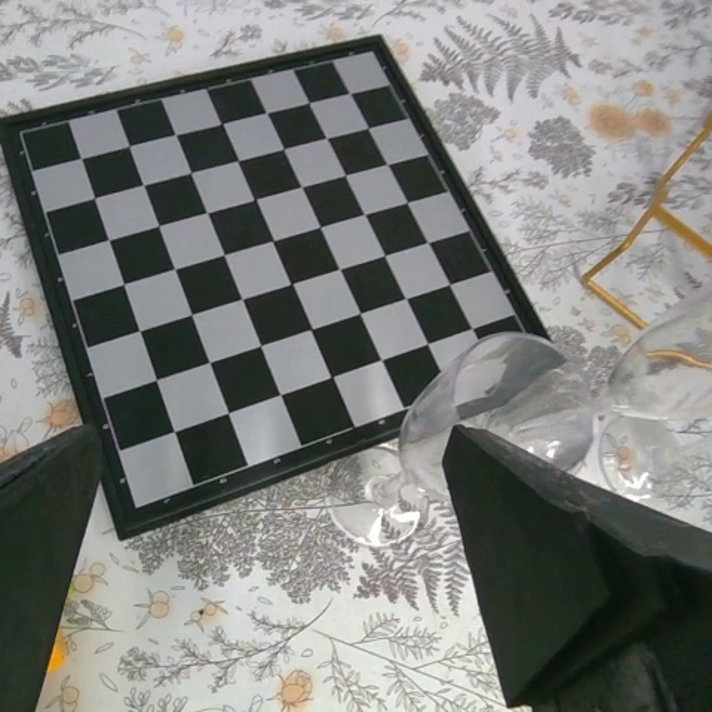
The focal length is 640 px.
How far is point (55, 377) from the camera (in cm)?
42.1
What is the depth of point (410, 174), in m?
0.482
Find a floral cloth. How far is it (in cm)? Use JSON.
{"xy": [238, 614], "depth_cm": 38.3}
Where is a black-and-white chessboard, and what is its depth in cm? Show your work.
Position in the image: (278, 275)
Endpoints: (58, 329), (471, 205)
Span in pixels = sqrt((471 - 58)^2 + (329 - 205)^2) = 431 px
Actual span: about 31.0 cm
Distance from the camera = focal length * actual span / span in pixels = 640 * 31.0 / 431 = 46.0 cm
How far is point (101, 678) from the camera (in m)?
0.363
